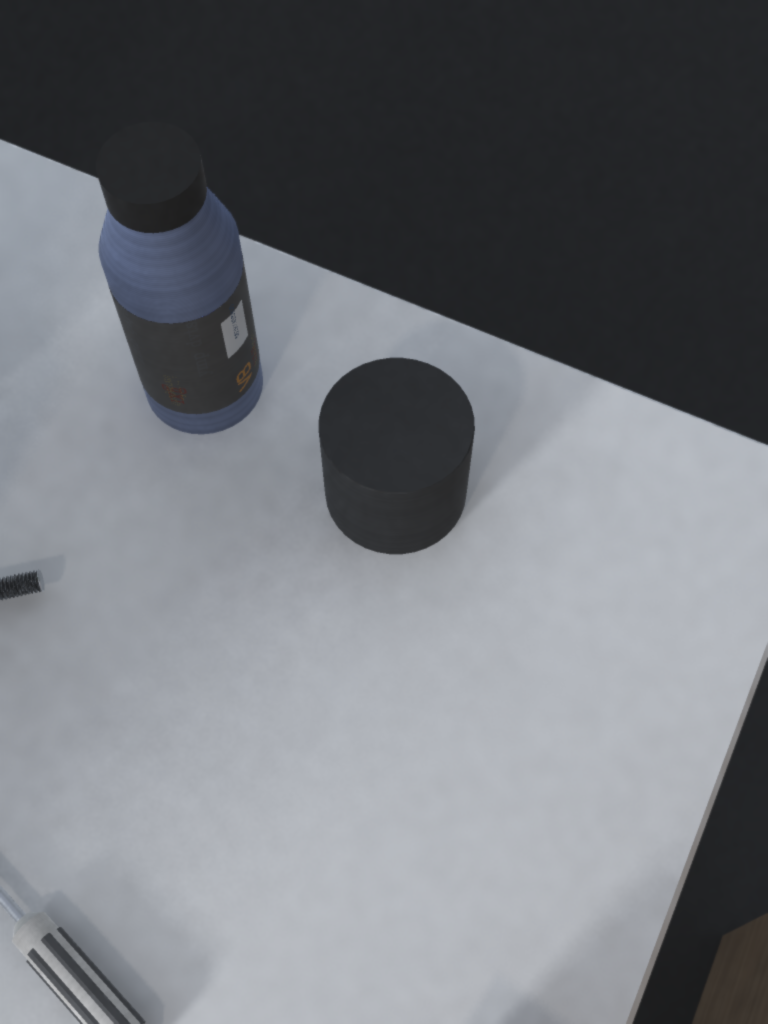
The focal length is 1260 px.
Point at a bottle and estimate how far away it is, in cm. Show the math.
Position in the image: (177, 280)
Opposite edges: (113, 298), (242, 257)
Apparent size = sqrt((242 - 113)^2 + (298 - 257)^2) = 135 px
Actual size ≈ 4.3 cm
Distance from the camera = focal length * actual size / apparent size = 1260 * 4.3 / 135 = 40.1 cm
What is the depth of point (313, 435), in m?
0.460
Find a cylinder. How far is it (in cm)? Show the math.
Position in the image: (396, 454)
Opposite edges: (396, 358), (396, 553)
Apparent size = 553 - 358 = 195 px
Actual size ≈ 6.8 cm
Distance from the camera = focal length * actual size / apparent size = 1260 * 6.8 / 195 = 43.9 cm
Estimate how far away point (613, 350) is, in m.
1.456
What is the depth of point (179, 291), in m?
0.382
